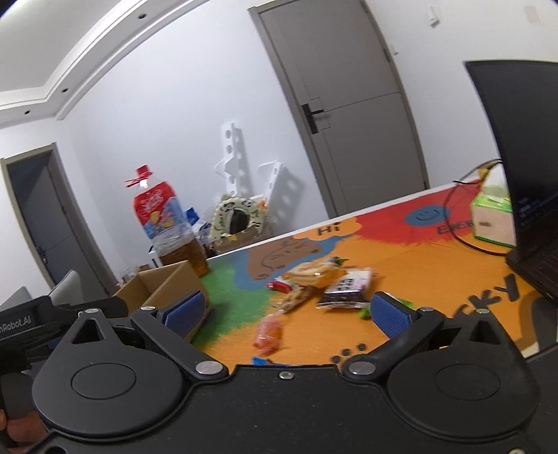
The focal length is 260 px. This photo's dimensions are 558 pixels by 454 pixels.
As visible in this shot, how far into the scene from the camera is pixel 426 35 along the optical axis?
900mm

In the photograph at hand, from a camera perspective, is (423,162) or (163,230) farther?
(423,162)

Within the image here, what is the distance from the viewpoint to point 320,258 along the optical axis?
1.531 ft

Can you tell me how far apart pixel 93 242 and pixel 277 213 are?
2.036m

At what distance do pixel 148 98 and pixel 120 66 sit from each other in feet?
1.753

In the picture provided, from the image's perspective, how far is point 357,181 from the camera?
190.0cm

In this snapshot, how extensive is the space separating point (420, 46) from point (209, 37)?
1531mm

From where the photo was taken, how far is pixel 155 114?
1.852 m

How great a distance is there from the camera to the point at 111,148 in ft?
6.570

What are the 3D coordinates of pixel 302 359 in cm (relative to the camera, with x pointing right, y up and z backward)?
(1.8, -14.4, -26.7)

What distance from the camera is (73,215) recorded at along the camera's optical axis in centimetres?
211.0

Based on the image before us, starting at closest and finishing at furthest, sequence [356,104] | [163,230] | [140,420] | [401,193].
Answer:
[140,420]
[163,230]
[356,104]
[401,193]

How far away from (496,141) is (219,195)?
203.5 centimetres

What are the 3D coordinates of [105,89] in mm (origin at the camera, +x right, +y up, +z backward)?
(-1733, 1344, -1778)

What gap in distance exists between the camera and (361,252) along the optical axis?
0.431 metres

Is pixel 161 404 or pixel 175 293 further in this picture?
pixel 175 293

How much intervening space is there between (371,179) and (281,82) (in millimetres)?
986

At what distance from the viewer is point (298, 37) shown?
152.9 cm

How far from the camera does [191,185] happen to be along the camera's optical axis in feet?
6.774

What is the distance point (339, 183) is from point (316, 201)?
227 millimetres

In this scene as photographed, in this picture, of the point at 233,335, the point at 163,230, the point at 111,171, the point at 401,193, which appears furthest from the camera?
the point at 111,171

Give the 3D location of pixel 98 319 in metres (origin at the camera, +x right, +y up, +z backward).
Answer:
(-0.067, -0.032, -0.071)

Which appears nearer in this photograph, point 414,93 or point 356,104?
point 414,93
